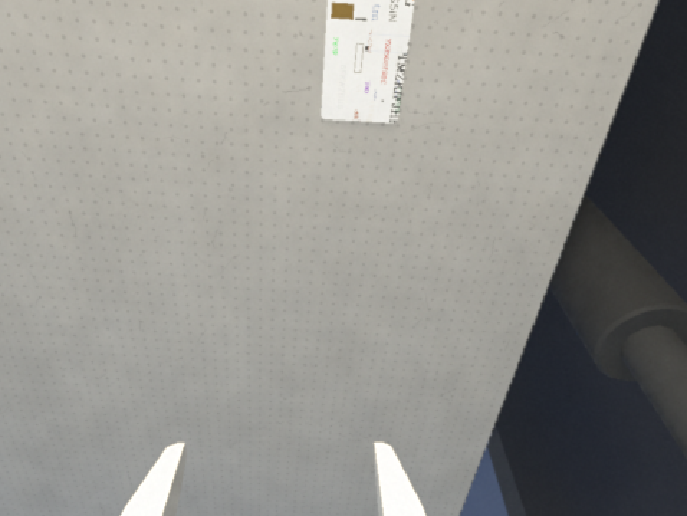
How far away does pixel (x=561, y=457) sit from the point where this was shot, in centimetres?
107.8 cm.
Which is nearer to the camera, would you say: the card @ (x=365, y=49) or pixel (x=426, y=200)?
The card @ (x=365, y=49).
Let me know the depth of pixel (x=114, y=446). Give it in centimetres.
56.4 cm.
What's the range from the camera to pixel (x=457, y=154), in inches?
15.8 in.
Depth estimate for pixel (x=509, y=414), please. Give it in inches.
53.0 in.
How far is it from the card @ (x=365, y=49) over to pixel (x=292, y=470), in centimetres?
45.1 cm.
